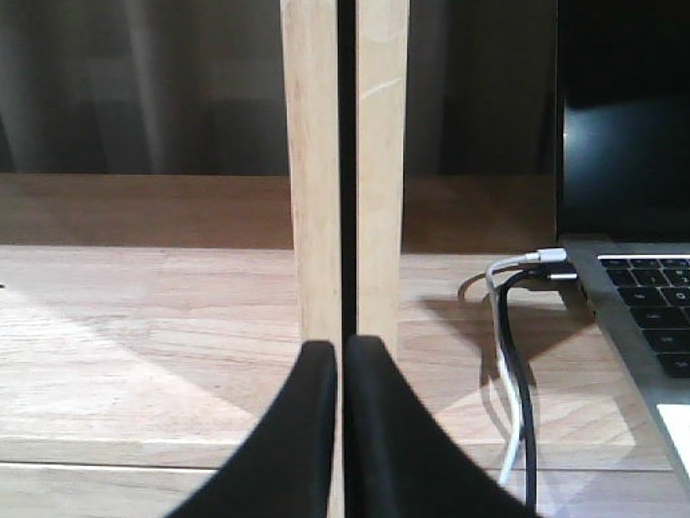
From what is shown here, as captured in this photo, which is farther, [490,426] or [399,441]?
[490,426]

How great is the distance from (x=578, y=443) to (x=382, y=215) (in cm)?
15.2

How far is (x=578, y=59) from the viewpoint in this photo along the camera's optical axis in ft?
1.403

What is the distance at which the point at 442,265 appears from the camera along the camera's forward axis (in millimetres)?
441

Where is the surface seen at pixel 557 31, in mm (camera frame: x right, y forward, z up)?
(139, 427, 150)

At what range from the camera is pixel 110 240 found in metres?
0.467

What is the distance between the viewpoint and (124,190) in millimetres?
536

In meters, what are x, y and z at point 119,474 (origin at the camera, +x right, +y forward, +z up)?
(-0.108, 0.325, -0.103)

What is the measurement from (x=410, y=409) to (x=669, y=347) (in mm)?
303

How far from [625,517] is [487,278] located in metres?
0.143

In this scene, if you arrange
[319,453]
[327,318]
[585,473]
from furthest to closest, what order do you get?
[585,473] > [327,318] > [319,453]

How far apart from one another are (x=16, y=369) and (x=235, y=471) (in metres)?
0.323

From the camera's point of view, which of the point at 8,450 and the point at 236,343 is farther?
the point at 236,343

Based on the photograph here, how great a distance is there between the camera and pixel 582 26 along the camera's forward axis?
425 millimetres

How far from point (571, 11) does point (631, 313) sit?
199mm

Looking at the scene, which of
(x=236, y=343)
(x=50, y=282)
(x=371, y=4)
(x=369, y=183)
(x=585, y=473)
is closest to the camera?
(x=371, y=4)

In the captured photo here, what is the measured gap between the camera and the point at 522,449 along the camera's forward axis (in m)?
0.312

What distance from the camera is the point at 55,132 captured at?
638 mm

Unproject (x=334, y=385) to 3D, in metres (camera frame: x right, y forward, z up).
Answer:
(-0.002, 0.100, -0.019)

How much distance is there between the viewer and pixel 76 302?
1.328 feet

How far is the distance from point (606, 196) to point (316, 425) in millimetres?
399

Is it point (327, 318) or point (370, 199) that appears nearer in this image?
point (370, 199)

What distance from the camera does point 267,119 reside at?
2.085 ft
